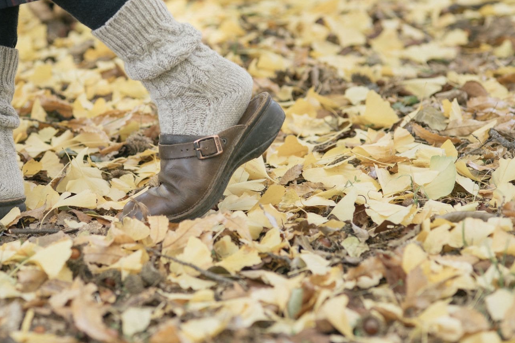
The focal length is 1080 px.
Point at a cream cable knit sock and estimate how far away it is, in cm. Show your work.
Location: (176, 67)
Endpoints: (119, 10), (234, 124)
Size in pixels = sqrt((234 - 119)**2 + (124 - 10)**2) = 162 px
Actual size ~ 20.4 cm
Distance = focal length * actual size / size in pixels = 1080 * 20.4 / 162 = 136.0 cm
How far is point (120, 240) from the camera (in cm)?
126.6
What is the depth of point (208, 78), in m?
1.371
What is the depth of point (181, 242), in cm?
127.6
